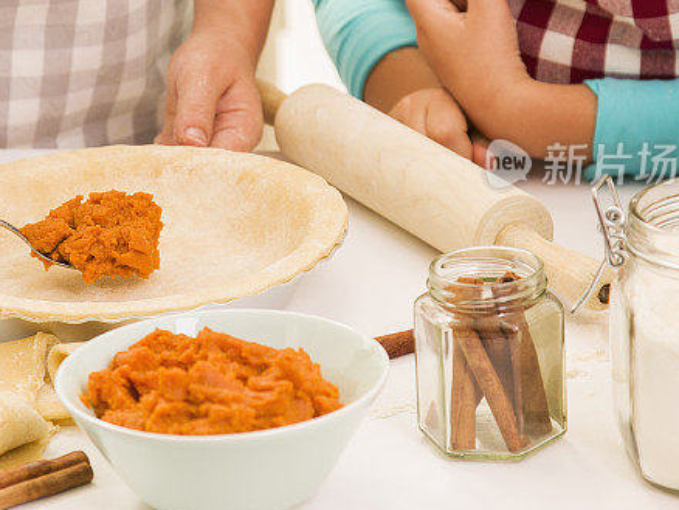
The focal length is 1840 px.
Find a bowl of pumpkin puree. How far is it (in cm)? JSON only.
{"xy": [222, 406], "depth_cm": 80.8}
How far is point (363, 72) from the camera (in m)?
1.388
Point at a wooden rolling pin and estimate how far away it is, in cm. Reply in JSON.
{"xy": [422, 183], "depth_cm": 111.7}
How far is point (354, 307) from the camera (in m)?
1.056
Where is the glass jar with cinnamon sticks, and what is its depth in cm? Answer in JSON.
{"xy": [489, 355], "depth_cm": 86.8}
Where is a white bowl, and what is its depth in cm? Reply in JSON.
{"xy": [234, 456], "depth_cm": 80.3}
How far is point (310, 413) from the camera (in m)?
0.820
